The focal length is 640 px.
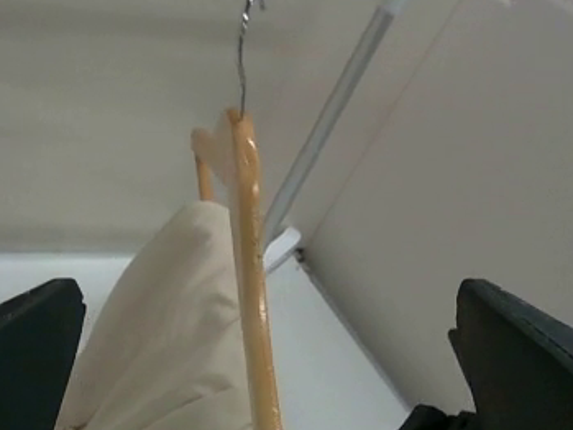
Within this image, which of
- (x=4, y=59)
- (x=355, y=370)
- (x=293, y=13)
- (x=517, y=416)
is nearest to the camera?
(x=517, y=416)

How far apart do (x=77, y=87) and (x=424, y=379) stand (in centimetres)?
62.5

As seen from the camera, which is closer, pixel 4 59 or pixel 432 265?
pixel 4 59

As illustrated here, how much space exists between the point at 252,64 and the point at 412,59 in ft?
0.885

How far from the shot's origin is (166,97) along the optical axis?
0.770 meters

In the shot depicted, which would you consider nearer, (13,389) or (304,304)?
(13,389)

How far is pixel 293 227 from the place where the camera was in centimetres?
108.2

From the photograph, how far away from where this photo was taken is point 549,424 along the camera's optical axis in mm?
96

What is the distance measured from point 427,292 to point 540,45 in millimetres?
376

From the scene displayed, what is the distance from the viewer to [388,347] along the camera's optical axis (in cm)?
99.6

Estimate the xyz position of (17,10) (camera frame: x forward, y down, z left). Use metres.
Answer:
(0.617, -0.195, 0.256)

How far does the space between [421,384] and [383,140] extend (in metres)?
0.380

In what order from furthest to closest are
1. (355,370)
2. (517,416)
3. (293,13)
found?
(355,370) > (293,13) > (517,416)

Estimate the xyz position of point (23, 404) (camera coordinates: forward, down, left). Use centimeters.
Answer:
(11.7, 3.4, 4.8)

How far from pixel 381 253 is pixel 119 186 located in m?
0.422

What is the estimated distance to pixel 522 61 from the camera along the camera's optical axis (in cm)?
83.5

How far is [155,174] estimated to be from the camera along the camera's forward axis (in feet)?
2.773

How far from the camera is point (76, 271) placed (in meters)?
0.826

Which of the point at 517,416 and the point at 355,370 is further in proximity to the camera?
the point at 355,370

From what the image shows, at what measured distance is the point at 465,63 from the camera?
0.901 metres

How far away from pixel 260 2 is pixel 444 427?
0.549 meters

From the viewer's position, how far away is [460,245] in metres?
0.903

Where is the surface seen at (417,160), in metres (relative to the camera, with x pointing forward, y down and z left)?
(0.964, -0.083, -0.198)
